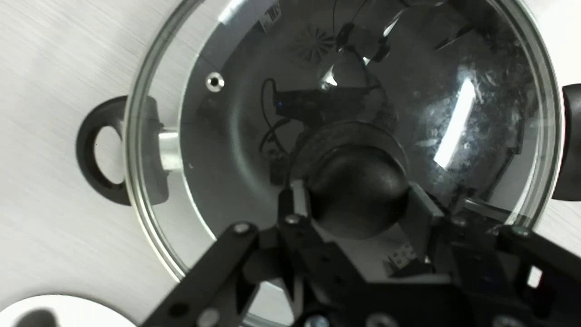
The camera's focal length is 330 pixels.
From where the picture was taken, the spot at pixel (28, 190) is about 15 inches away.
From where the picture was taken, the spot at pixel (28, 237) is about 15 inches away.
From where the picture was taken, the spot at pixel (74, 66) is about 13 inches away.
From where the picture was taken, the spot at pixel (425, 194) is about 6 inches away.
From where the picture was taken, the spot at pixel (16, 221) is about 15 inches away.
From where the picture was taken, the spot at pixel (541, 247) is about 4 inches away.
